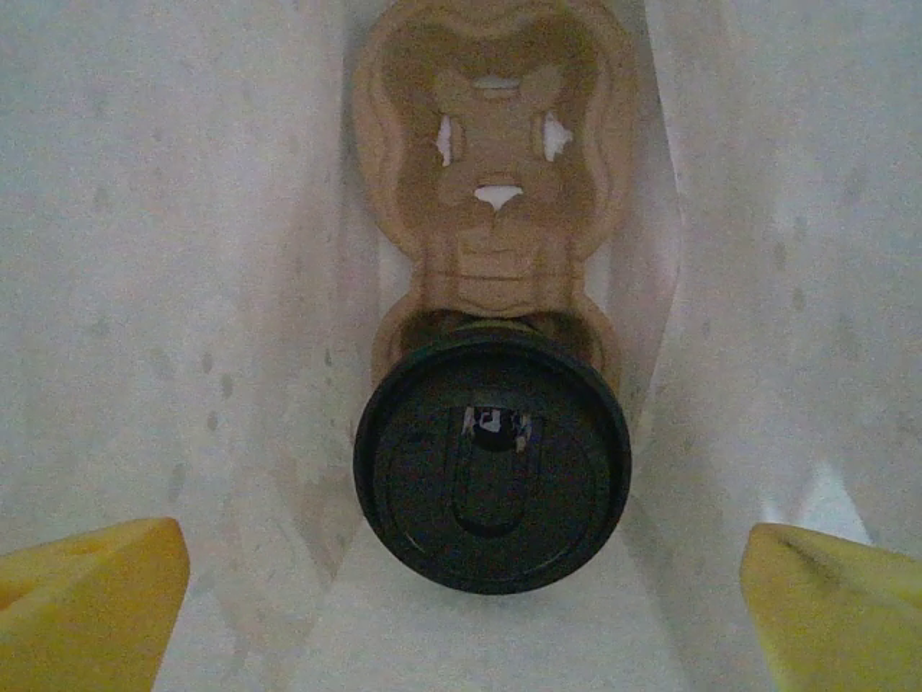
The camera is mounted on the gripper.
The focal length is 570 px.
Q: Determine the left-right offset of the black lid from the fingertips.
A: right 9mm
Q: What's the camera's distance to the black lid?
A: 165mm
B: 86mm
A: A
